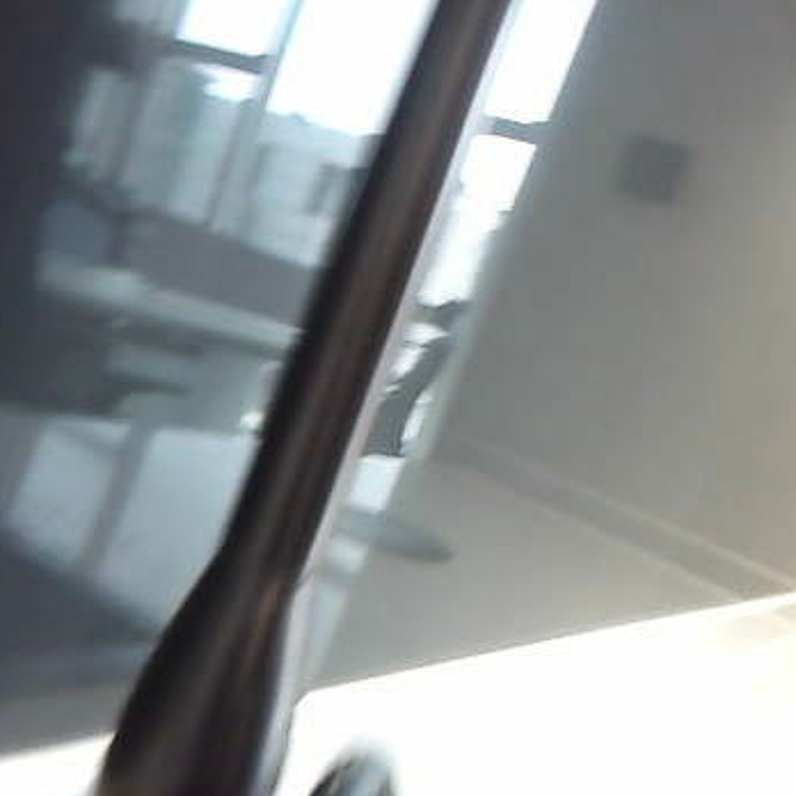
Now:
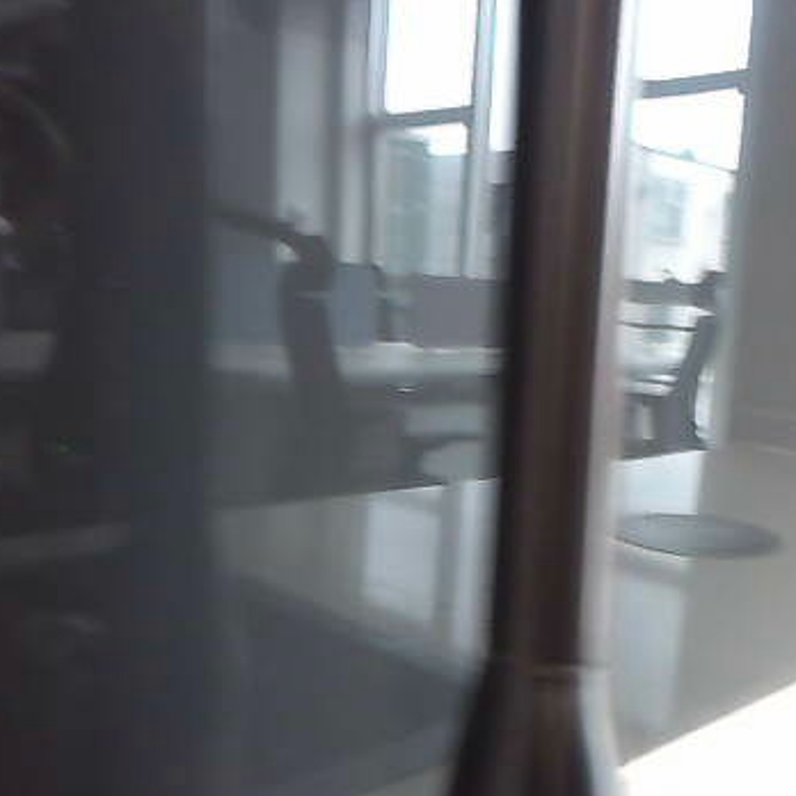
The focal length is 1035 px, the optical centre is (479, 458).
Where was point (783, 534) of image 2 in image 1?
[454, 546]
